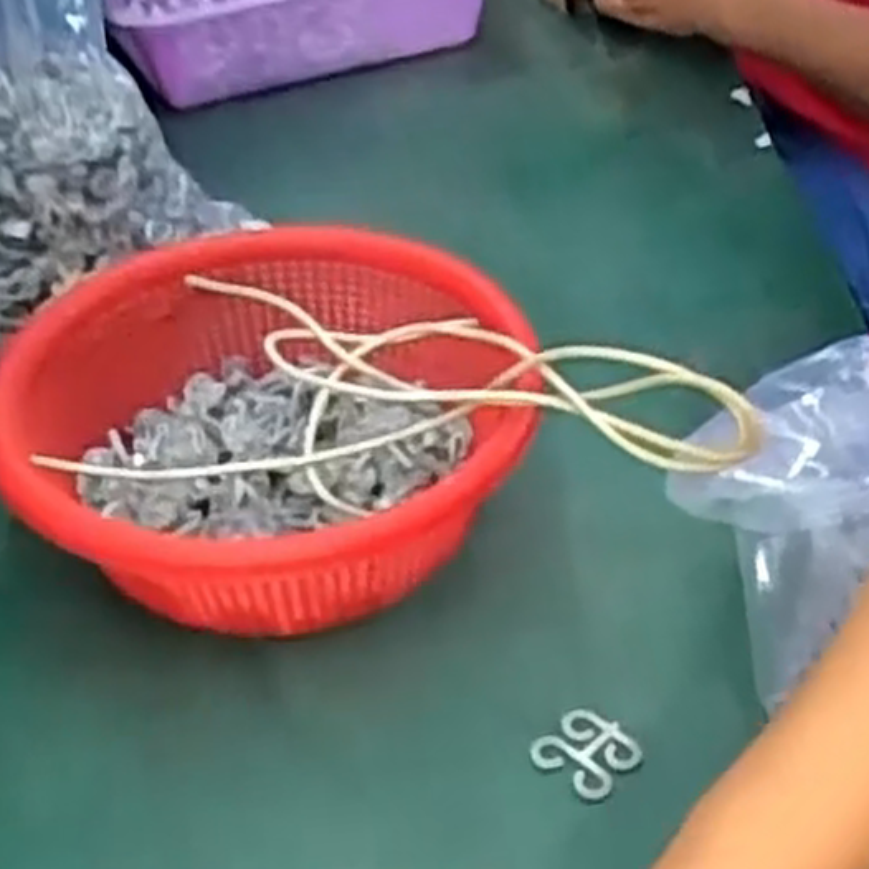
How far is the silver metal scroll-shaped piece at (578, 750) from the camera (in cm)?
52.2
